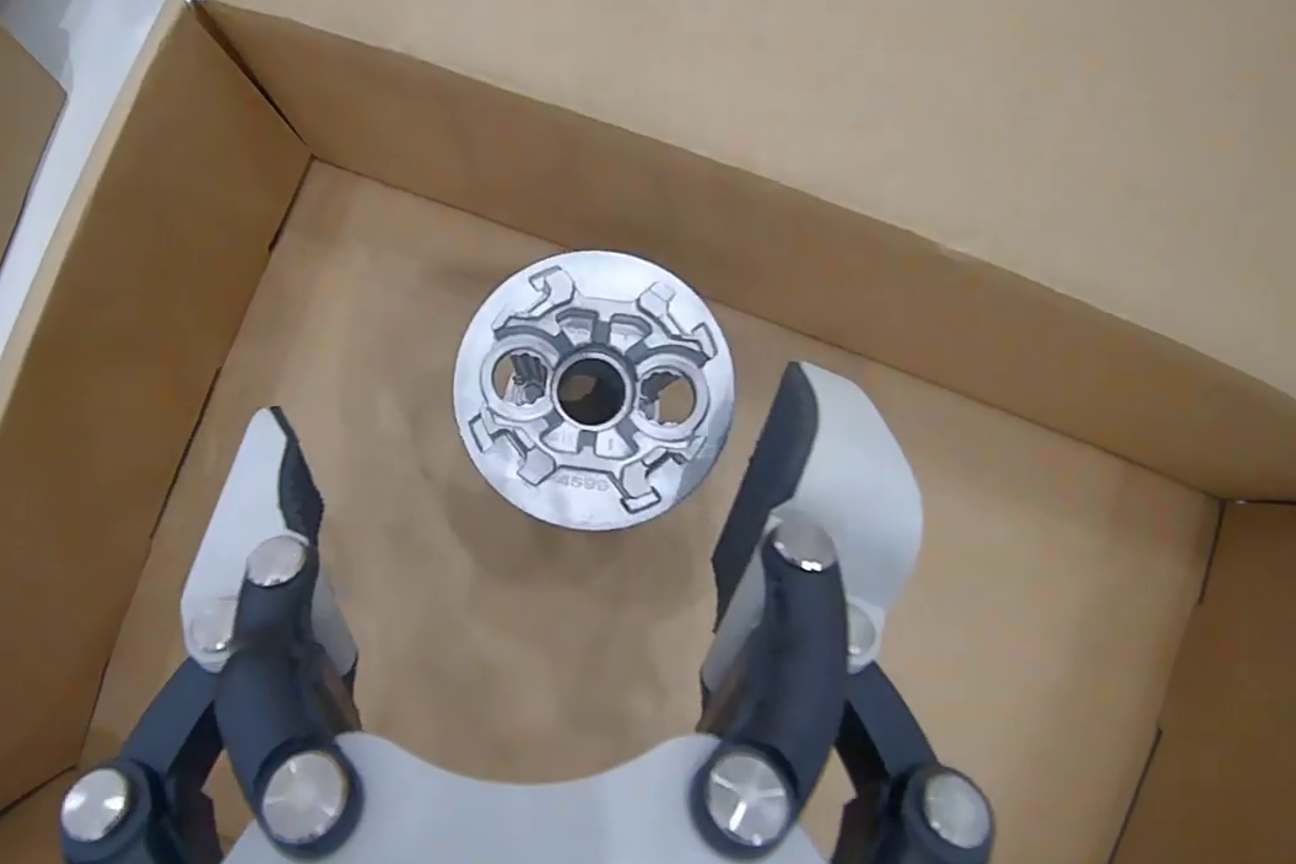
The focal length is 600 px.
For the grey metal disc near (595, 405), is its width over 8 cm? nope
